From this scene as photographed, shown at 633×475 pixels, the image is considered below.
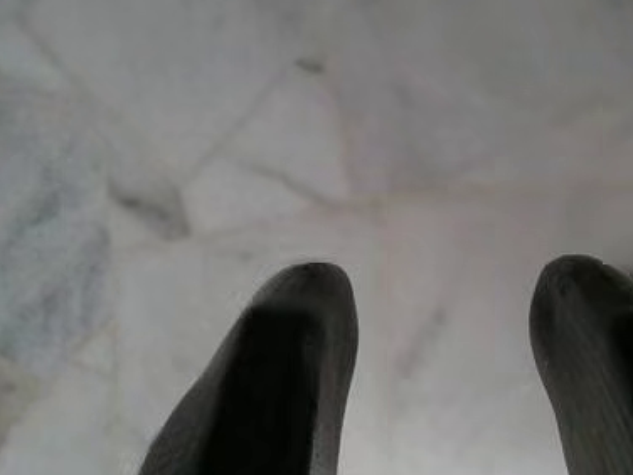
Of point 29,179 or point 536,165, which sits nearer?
point 536,165

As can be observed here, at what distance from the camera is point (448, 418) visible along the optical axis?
2.250ft

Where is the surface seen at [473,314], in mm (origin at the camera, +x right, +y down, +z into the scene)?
(159, 78, 682)

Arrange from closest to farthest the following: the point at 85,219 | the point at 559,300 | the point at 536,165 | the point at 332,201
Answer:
the point at 559,300, the point at 536,165, the point at 332,201, the point at 85,219

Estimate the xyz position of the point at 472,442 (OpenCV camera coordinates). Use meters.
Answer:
(0.157, 0.206, 0.677)

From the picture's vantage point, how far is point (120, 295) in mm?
821

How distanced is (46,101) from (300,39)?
33.7cm

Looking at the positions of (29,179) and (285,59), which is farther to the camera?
(29,179)

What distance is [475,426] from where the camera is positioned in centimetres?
67.7

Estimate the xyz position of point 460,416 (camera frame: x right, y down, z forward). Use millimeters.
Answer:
(146, 182, 682)

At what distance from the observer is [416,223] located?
2.316 ft

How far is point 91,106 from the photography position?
864 mm

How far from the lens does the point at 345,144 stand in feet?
2.421

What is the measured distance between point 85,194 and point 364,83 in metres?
0.364

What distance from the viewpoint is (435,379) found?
0.692 metres

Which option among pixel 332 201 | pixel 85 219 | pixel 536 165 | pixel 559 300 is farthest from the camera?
pixel 85 219

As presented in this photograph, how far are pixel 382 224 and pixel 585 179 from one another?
0.210 meters

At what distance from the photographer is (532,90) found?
68.0 cm

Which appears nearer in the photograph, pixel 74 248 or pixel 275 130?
pixel 275 130

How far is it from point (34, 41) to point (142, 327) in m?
0.393

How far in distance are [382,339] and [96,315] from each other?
345 mm

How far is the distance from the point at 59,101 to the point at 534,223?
0.592 metres

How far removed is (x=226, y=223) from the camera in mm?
779
